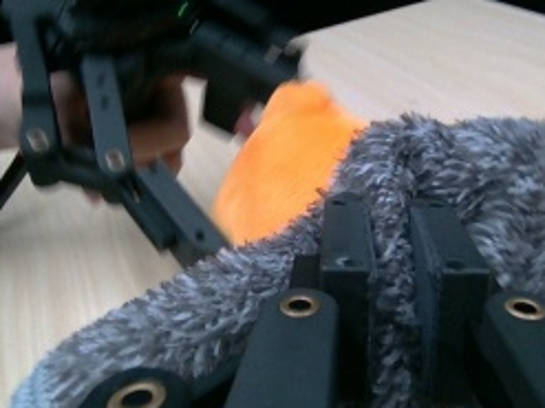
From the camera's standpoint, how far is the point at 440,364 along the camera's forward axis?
0.074 m

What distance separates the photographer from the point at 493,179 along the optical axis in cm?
8.5

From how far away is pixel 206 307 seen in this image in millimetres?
84

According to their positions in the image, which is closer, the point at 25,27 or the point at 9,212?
the point at 25,27

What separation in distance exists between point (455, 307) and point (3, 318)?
0.280 meters

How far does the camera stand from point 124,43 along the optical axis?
0.181 m

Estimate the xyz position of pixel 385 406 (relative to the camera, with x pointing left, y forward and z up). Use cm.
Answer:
(-1.9, 7.9, -3.4)

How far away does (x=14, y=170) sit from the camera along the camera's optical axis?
32.4 centimetres

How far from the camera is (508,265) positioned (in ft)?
0.299

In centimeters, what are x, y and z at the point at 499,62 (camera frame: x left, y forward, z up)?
(-22.5, 44.7, 14.0)

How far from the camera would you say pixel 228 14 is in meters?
0.201

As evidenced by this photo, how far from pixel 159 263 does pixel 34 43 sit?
0.517ft

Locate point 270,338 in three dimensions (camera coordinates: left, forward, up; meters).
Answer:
(0.000, 0.062, -0.017)

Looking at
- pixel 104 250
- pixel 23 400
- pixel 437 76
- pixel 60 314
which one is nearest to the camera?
pixel 23 400

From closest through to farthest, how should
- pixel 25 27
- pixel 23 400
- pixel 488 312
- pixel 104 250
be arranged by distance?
pixel 488 312 → pixel 23 400 → pixel 25 27 → pixel 104 250

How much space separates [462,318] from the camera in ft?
0.230

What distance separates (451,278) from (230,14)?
16.6 cm

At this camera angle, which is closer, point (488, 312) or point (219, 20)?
point (488, 312)

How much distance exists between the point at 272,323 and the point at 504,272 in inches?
2.07

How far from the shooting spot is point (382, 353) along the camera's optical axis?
8.2 centimetres

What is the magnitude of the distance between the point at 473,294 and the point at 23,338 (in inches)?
10.37

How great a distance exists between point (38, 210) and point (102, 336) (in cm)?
31.2

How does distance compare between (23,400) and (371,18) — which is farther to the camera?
(371,18)
